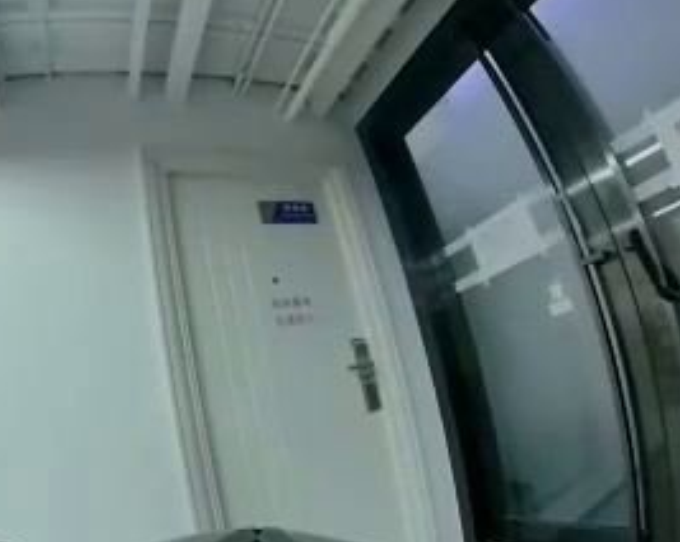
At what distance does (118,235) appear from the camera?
1.330 meters

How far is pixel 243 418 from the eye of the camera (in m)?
1.338

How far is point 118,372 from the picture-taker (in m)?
1.137

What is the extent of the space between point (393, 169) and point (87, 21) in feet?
5.412

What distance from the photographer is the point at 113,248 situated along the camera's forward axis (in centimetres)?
130.1

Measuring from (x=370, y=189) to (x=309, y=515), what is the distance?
1621 millimetres

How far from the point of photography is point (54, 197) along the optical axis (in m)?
1.255

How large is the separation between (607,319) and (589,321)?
75 mm

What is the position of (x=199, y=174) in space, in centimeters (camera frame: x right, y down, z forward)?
(-61.2, -45.3, 166.3)

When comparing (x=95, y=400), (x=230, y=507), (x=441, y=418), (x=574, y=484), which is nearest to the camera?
(x=95, y=400)

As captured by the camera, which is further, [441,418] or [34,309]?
[441,418]

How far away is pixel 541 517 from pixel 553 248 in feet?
3.674

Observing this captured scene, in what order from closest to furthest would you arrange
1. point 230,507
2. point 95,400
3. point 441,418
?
point 95,400 < point 230,507 < point 441,418

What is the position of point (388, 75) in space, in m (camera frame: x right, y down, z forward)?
(0.279, -1.043, 2.037)

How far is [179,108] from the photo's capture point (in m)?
1.724

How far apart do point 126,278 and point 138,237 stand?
0.181 m

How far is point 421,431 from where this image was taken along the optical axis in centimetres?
167.8

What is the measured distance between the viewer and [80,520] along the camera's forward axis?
87.5cm

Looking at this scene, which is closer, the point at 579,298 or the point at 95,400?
the point at 95,400

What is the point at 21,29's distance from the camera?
1.191m

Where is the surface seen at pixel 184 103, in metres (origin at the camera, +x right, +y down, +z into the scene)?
(-0.719, -0.847, 1.750)

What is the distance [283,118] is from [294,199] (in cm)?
50.2
